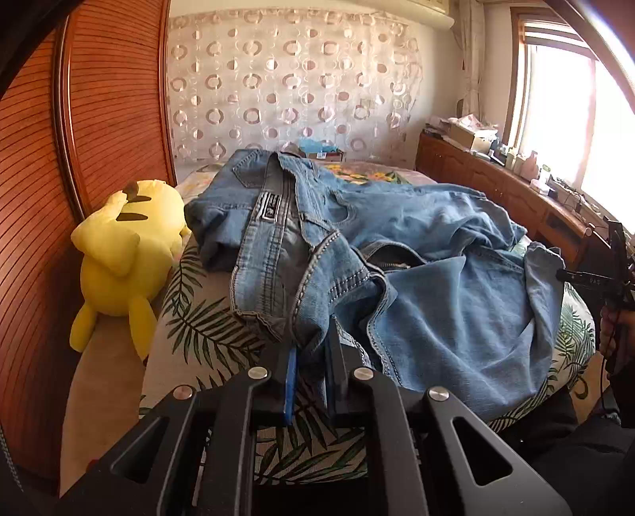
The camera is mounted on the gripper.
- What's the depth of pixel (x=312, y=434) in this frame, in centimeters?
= 13.9
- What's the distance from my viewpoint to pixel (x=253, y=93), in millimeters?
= 1539
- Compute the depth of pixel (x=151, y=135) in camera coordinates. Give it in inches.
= 30.7
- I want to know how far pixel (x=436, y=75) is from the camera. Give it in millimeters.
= 1513
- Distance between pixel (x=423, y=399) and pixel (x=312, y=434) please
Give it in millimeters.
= 108
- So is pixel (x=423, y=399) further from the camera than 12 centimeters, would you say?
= No.
